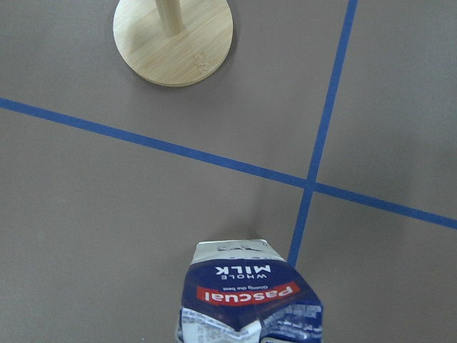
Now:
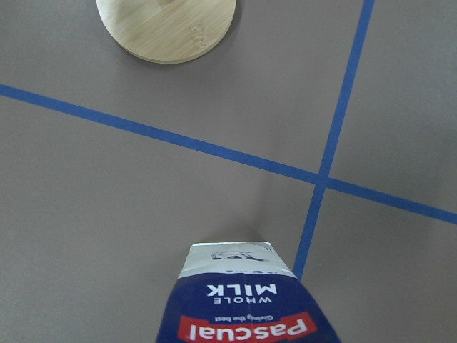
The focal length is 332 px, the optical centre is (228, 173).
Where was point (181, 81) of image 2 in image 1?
[186, 101]
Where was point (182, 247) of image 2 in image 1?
[189, 246]
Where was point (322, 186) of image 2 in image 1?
[310, 189]
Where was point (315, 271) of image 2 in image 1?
[306, 264]
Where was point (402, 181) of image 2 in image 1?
[379, 185]
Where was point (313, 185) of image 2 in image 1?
[302, 189]
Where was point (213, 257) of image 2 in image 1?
[218, 249]
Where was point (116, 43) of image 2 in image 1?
[131, 70]
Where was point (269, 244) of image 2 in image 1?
[265, 241]
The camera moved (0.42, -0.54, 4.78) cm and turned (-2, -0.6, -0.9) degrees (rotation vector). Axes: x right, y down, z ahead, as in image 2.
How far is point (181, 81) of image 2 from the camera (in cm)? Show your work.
Same point in image 1: (186, 101)
Lens distortion: small
Corrected for the turn = (186, 101) rotated by (2, 0.6, 0.9) degrees = (190, 88)
Parallax in x = 190 - 181 = 9 px, too small to triangulate
Depth: about 31.4 cm
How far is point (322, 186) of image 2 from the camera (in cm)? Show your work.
Same point in image 1: (310, 189)
Lens distortion: small
Corrected for the turn = (310, 189) rotated by (2, 0.6, 0.9) degrees = (313, 179)
Parallax in x = 313 - 322 = -9 px, too small to triangulate
Depth: about 31.6 cm
